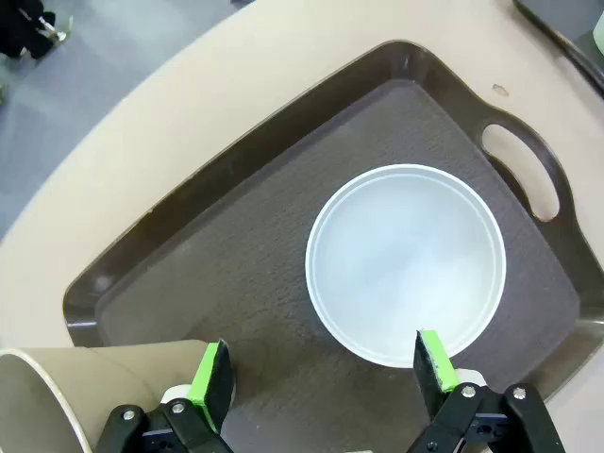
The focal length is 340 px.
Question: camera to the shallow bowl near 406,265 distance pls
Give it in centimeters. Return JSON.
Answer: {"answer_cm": 22.1}

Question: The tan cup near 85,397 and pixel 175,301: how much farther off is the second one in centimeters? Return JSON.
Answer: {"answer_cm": 15.1}

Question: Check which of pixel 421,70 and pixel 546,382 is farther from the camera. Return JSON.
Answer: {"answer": "pixel 421,70"}

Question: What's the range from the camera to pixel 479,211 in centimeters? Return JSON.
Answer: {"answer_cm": 18.8}

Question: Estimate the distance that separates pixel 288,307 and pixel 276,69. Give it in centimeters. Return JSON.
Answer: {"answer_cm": 20.3}

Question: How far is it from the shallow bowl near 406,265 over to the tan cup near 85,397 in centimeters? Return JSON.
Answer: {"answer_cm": 19.7}

